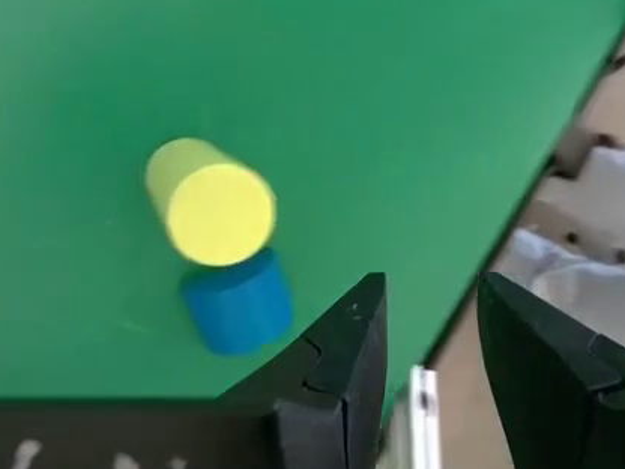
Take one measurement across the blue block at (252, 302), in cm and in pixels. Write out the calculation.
Real span ≈ 3.6 cm
Edge pixels: (194, 321), (287, 291)
Span in pixels = √((287 − 194)² + (321 − 291)²) = 98 px
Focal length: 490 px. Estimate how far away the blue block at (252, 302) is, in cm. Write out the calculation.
Depth = focal length × real span / span in pixels = 490 × 3.6 / 98 = 18.0 cm
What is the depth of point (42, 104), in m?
0.15
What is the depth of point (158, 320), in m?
0.19
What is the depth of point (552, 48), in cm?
25.7
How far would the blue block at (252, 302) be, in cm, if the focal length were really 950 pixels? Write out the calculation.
Depth = focal length × real span / span in pixels = 950 × 3.6 / 98 = 34.9 cm
